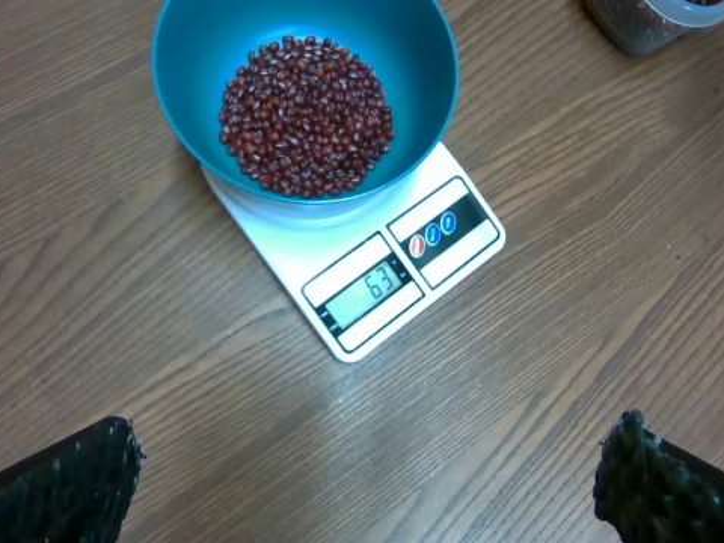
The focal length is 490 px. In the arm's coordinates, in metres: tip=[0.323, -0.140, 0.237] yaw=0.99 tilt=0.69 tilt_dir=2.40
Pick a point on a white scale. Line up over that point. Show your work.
White scale: pixel (367, 257)
Spot straight below the gripper: (328, 402)
Gap right in the picture ≈ 0.023 m
Gap up in the picture ≈ 0.095 m
Picture right, in the arm's axes = (cos(yaw), sin(yaw)) = (cos(0.99), sin(0.99)) = (0.549, 0.836)
Picture up, in the arm's axes = (-sin(yaw), cos(yaw)) = (-0.836, 0.549)
Move = gap right * picture right + gap up * picture up = 0.023 * (0.549, 0.836) + 0.095 * (-0.836, 0.549) = (-0.067, 0.071) m
Target = tip + move = (0.323, -0.140) + (-0.067, 0.071) = (0.256, -0.069) m
Length of the move = sqrt((-0.067)^2 + 0.071^2) = 0.098 m
Lined up before the move (within 0.02 m)? 0.098 >= 0.02, so no
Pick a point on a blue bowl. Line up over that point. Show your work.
Blue bowl: pixel (394, 30)
Spot straight below the gripper: (328, 402)
Gap right in the picture ≈ 0.033 m
Gap up in the picture ≈ 0.234 m
Picture right, in the arm's axes = (cos(yaw), sin(yaw)) = (cos(0.99), sin(0.99)) = (0.549, 0.836)
Picture up, in the arm's axes = (-sin(yaw), cos(yaw)) = (-0.836, 0.549)
Move = gap right * picture right + gap up * picture up = 0.033 * (0.549, 0.836) + 0.234 * (-0.836, 0.549) = (-0.178, 0.156) m
Target = tip + move = (0.323, -0.140) + (-0.178, 0.156) = (0.145, 0.016) m
Length of the move = sqrt((-0.178)^2 + 0.156^2) = 0.237 m
Lined up before the move (within 0.02 m)? 0.237 >= 0.02, so no
